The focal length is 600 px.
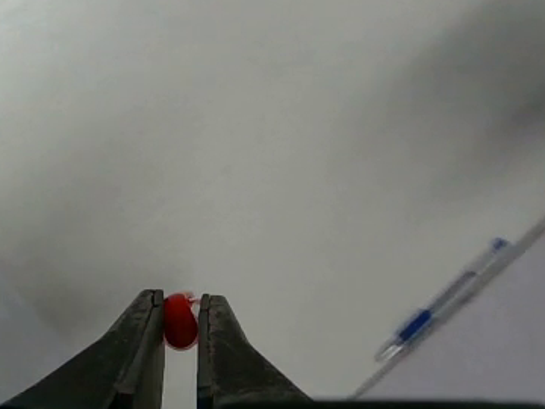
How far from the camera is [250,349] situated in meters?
0.105

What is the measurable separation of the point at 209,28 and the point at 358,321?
22.8 cm

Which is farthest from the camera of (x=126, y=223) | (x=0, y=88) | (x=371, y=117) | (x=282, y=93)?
(x=371, y=117)

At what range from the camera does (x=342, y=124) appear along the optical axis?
0.397 metres

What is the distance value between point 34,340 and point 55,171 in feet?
0.321

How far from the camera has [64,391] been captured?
0.081 metres

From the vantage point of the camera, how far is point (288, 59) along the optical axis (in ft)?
1.215

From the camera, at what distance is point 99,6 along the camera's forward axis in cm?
31.3

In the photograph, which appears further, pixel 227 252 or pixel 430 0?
pixel 430 0

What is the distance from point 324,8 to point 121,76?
13.4cm

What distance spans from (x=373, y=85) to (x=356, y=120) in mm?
25

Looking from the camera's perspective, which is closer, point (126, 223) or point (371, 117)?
point (126, 223)

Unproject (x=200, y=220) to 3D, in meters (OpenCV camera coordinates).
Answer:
(-0.044, 0.010, 0.362)

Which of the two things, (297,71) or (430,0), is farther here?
(430,0)

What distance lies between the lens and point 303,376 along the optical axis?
1.377ft

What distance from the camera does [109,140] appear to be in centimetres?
32.7

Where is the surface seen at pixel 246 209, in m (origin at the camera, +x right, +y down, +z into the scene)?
(-0.017, 0.004, 0.375)

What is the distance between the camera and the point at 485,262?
48.0 centimetres

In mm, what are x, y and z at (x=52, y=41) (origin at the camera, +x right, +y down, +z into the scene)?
(-115, -85, 305)

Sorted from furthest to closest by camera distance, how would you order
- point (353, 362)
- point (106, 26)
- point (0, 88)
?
point (353, 362) > point (106, 26) > point (0, 88)

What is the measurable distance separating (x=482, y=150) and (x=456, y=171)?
0.027 meters

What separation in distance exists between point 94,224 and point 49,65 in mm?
90

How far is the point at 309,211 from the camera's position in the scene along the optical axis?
0.397 metres
